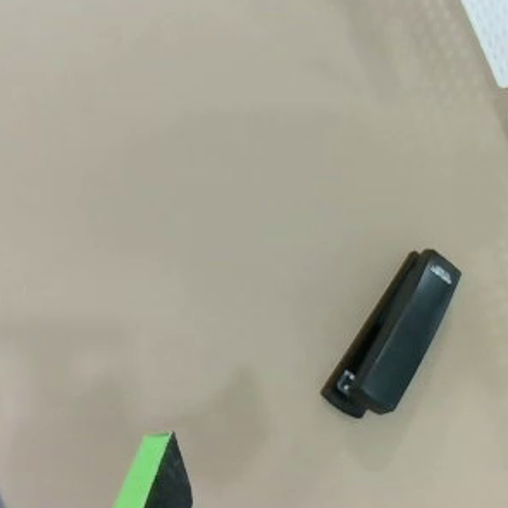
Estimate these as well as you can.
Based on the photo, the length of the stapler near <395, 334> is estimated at twelve centimetres.
